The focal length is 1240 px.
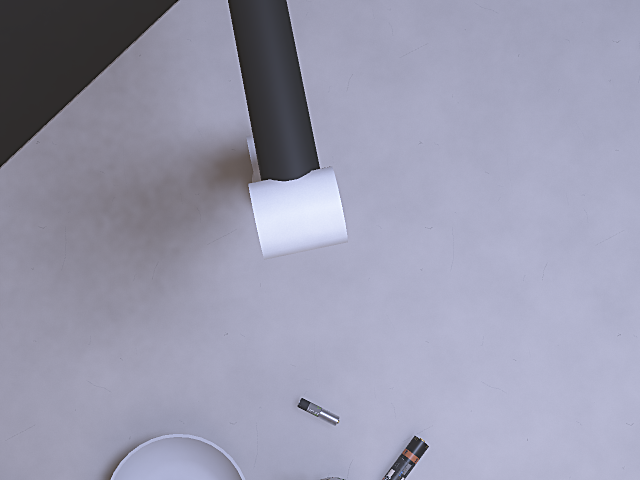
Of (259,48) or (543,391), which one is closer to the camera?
(259,48)

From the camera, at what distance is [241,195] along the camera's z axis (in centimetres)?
130.8

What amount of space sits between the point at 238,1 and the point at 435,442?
0.58 m

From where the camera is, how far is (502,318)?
128.6cm

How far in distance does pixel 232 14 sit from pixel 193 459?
0.55 meters

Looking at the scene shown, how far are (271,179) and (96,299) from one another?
0.52 m

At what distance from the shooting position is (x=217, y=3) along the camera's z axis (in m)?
1.34

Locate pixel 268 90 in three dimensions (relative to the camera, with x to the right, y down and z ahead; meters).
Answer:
(-0.035, -0.101, 0.834)

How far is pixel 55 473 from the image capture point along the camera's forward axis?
1.26 meters

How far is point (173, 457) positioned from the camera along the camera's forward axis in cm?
125.4

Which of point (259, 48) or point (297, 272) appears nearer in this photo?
point (259, 48)

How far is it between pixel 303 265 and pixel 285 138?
0.48 meters

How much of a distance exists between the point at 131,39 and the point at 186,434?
3.339 feet

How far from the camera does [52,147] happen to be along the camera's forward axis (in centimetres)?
131.7

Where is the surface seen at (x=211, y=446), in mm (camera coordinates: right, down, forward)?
(-108, 205, 1230)

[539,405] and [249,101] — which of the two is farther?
[539,405]

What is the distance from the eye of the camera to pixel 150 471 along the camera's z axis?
125.4 cm

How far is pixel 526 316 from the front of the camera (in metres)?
1.29

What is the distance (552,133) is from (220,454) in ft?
1.59

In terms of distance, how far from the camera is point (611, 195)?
1305 millimetres

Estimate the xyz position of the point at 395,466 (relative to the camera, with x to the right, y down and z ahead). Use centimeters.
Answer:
(7.6, 22.9, 124.8)
